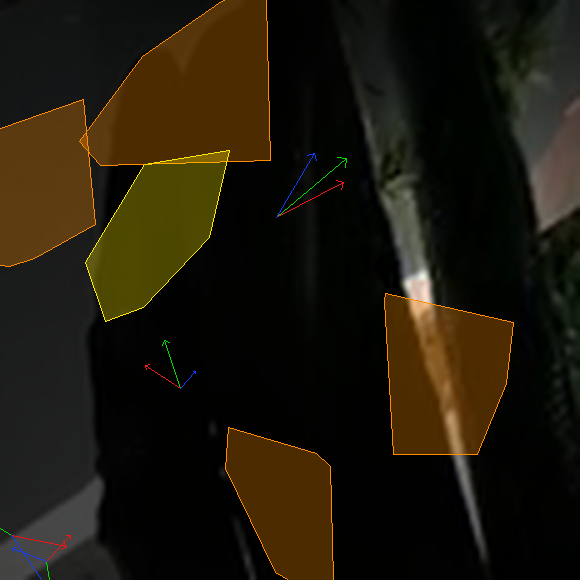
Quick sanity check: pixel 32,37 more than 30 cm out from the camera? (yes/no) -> no
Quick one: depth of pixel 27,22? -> 11.3 cm
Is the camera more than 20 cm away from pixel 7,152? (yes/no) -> no
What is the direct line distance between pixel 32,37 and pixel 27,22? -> 0.3 cm
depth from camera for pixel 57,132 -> 13.9 cm
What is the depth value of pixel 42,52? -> 12.1 cm
